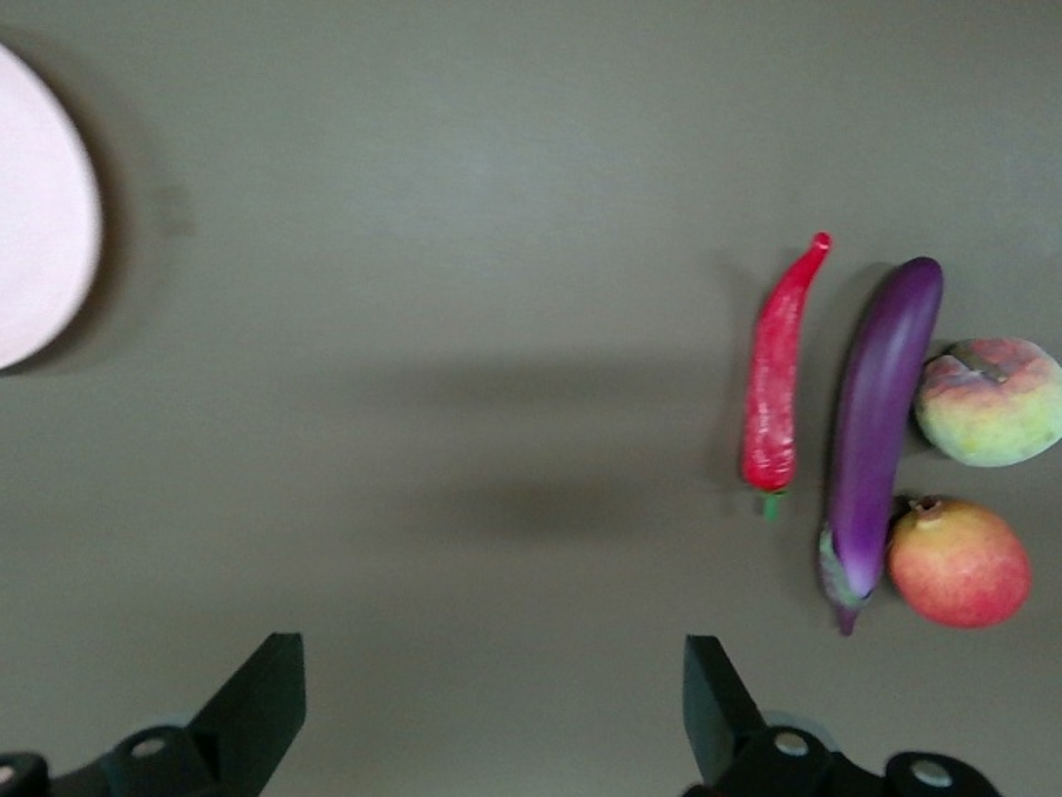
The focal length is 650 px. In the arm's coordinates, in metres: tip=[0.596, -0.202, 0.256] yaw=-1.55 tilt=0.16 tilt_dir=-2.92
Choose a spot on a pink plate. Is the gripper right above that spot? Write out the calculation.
Pink plate: at (50, 195)
Spot straight below the gripper: (506, 409)
Gap right in the image ≈ -0.257 m
Gap up in the image ≈ 0.136 m
Image right, in the arm's axes = (cos(yaw), sin(yaw)) = (cos(-1.55), sin(-1.55)) = (0.021, -1.000)
Image up, in the arm's axes = (-sin(yaw), cos(yaw)) = (1.000, 0.021)
Move = gap right × image right + gap up × image up = -0.257 × (0.021, -1.000) + 0.136 × (1.000, 0.021) = (0.131, 0.260) m
New position = tip + move = (0.596, -0.202) + (0.131, 0.260) = (0.727, 0.058) m
Length of the move = √(0.131² + 0.260²) = 0.291 m
Lined up (within 0.02 m)? 0.291 ≥ 0.02, so no
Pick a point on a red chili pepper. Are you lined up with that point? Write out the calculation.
Red chili pepper: at (769, 464)
Spot straight below the gripper: (506, 409)
Gap right in the image ≈ 0.162 m
Gap up in the image ≈ -0.035 m
Image right, in the arm's axes = (cos(yaw), sin(yaw)) = (cos(-1.55), sin(-1.55)) = (0.021, -1.000)
Image up, in the arm's axes = (-sin(yaw), cos(yaw)) = (1.000, 0.021)
Move = gap right × image right + gap up × image up = 0.162 × (0.021, -1.000) + (-0.035) × (1.000, 0.021) = (-0.032, -0.163) m
New position = tip + move = (0.596, -0.202) + (-0.032, -0.163) = (0.564, -0.365) m
Length of the move = √((-0.032)² + (-0.163)²) = 0.166 m
Lined up (within 0.02 m)? 0.166 ≥ 0.02, so no
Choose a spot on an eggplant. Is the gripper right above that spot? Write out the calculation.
Eggplant: at (890, 344)
Spot straight below the gripper: (506, 409)
Gap right in the image ≈ 0.227 m
Gap up in the image ≈ 0.039 m
Image right, in the arm's axes = (cos(yaw), sin(yaw)) = (cos(-1.55), sin(-1.55)) = (0.021, -1.000)
Image up, in the arm's axes = (-sin(yaw), cos(yaw)) = (1.000, 0.021)
Move = gap right × image right + gap up × image up = 0.227 × (0.021, -1.000) + 0.039 × (1.000, 0.021) = (0.044, -0.226) m
New position = tip + move = (0.596, -0.202) + (0.044, -0.226) = (0.640, -0.428) m
Length of the move = √(0.044² + (-0.226)²) = 0.230 m
Lined up (within 0.02 m)? 0.230 ≥ 0.02, so no
